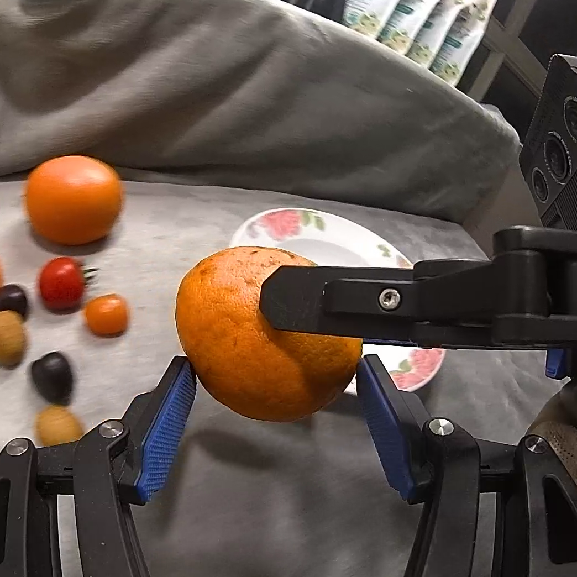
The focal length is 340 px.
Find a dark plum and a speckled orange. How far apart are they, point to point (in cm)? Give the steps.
Dark plum: pixel (11, 299), depth ≈ 15.7 cm
Speckled orange: pixel (267, 336), depth ≈ 10.2 cm
Difference in the image plane ≈ 15.5 cm
Depth difference = 15.7 − 10.2 = 5.5 cm
Distance = √(difference in the image plane² + depth difference²) = √(15.5² + 5.5²) = 16.4 cm
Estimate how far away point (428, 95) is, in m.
0.327
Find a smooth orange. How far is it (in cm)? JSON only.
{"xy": [73, 198], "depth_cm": 18.9}
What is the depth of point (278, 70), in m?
0.264
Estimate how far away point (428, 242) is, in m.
0.415
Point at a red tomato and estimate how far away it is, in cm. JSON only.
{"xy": [61, 283], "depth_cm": 17.3}
